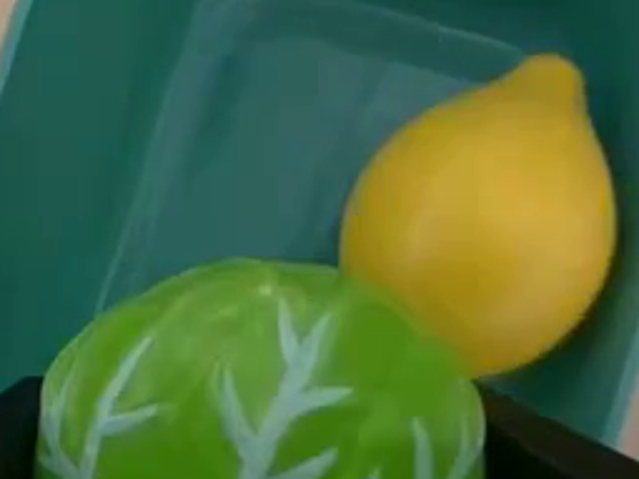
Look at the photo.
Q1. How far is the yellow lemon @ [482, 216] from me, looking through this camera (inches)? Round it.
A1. 5 inches, roughly.

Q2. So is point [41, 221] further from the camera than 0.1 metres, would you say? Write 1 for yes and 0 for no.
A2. 1

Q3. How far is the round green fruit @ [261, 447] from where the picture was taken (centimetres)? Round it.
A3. It's about 7 centimetres away.

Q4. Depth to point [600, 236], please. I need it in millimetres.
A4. Point [600, 236] sits about 135 millimetres away.

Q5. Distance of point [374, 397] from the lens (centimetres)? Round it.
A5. About 8 centimetres from the camera.

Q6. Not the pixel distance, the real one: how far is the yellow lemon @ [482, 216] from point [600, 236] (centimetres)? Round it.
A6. Looks like 2 centimetres.

